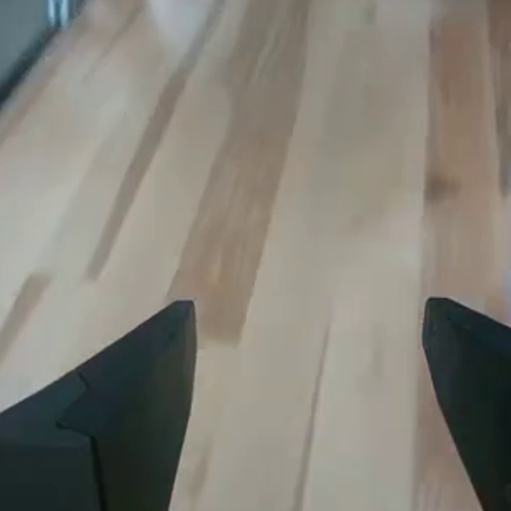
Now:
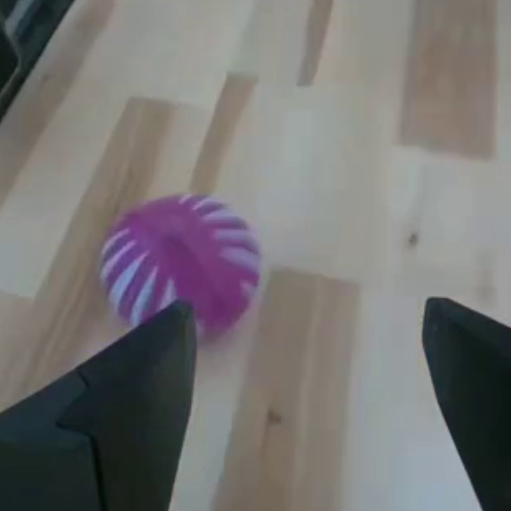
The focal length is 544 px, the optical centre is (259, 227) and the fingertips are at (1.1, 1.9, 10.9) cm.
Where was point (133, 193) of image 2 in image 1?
out of view
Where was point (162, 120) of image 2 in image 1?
out of view
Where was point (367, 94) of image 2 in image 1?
[143, 278]
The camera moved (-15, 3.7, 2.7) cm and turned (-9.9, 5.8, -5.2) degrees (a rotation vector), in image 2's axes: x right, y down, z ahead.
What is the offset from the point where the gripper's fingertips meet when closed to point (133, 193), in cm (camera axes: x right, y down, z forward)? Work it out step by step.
In image 1: out of view, so can't triangulate
Depth: about 23.8 cm
Right of the camera = (x - centre x) * depth / focal length = (133 - 259) * 23.8 / 544 = -5.5 cm
Down from the camera = (y - centre y) * depth / focal length = (193 - 227) * 23.8 / 544 = -1.5 cm
From the fingertips = (right, down, depth) - fingertips = (-5.5, -1.5, 23.8) - (1.1, 1.9, 10.9) = (-6.6, -3.4, 12.9) cm
Between the fingers? no
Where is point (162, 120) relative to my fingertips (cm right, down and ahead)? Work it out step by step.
In image 1: out of view, so can't triangulate
Depth: about 25.9 cm
Right of the camera = (x - centre x) * depth / focal length = (162 - 259) * 25.9 / 544 = -4.6 cm
Down from the camera = (y - centre y) * depth / focal length = (120 - 227) * 25.9 / 544 = -5.1 cm
From the fingertips = (right, down, depth) - fingertips = (-4.6, -5.1, 25.9) - (1.1, 1.9, 10.9) = (-5.7, -7.0, 15.0) cm
Between the fingers? no
